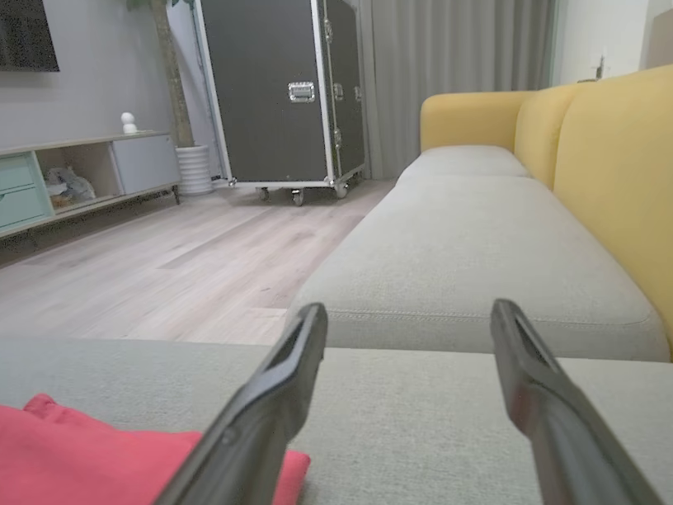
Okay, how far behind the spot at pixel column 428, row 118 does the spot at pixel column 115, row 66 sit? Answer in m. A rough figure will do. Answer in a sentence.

Along the optical axis, the spot at pixel column 115, row 66 is offset behind the spot at pixel column 428, row 118 by 0.4 m.

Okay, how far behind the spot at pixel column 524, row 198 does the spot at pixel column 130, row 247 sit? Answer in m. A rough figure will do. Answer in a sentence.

Along the optical axis, the spot at pixel column 130, row 247 is offset behind the spot at pixel column 524, row 198 by 1.1 m.

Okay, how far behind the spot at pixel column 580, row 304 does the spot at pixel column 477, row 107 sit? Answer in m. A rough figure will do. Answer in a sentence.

Along the optical axis, the spot at pixel column 477, row 107 is offset behind the spot at pixel column 580, row 304 by 2.0 m.

